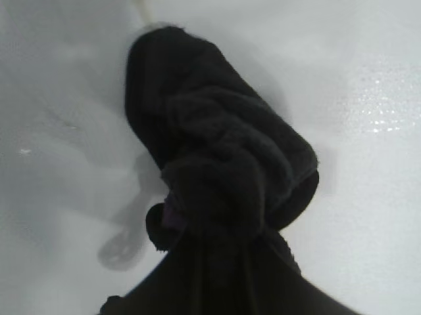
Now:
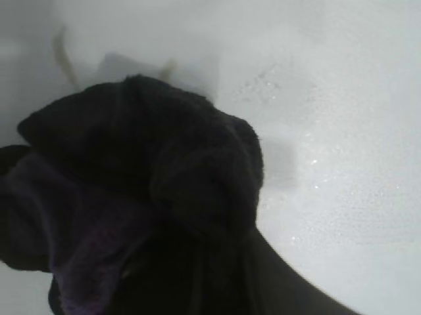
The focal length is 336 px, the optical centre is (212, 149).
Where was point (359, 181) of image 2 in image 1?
[370, 63]
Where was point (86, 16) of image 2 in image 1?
out of view
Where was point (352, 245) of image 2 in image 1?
[368, 137]
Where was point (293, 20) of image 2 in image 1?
out of view
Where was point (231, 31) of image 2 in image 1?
out of view
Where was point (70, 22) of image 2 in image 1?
out of view
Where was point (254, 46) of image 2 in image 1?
out of view
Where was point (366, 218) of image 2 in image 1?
[382, 106]
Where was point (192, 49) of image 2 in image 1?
out of view
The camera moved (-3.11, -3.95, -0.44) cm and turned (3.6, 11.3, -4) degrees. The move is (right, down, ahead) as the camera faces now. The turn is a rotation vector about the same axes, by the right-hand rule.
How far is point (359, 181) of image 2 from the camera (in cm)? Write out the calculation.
Match in image 1: (370, 63)
Lens distortion: small
Corrected for the turn = (370, 63) rotated by (-3.6, -11.3, 4) degrees = (298, 98)
Parallax in y = 98 - 181 = -83 px
Pixels from centre = 98 - 149 = -51 px
Depth = (focal length * move down - pixels from centre * move ahead) / parallax = (336 * (-3.95) - (-51) * (-0.44)) / (-83) = (-1327.2 - 22.44) / (-83) = -1349.64 / (-83) = 16.3 cm
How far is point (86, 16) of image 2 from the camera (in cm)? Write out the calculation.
Match in image 1: out of view, so can't triangulate
Depth ≈ 14.3 cm
